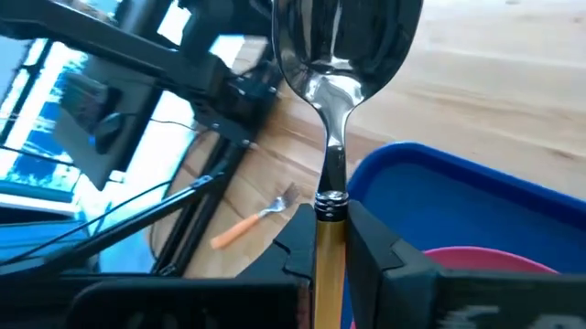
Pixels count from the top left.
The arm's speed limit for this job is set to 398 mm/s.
Input: How far does the spot at pixel (7,116) sit from the spot at pixel (350,92) in mm? Number only.
Output: 3453
Input: Quick one: depth of the spot near (346,41) in mm? Number only.
Output: 97
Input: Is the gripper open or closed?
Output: Closed
Input: Measure the straight-line distance from the spot at pixel (309,146) to the spot near (346,41). In mm, please. Number only.
Output: 389
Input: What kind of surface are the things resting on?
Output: A light wooden tabletop
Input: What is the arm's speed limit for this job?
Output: 398 mm/s
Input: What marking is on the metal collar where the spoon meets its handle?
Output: Raised rings or ridges
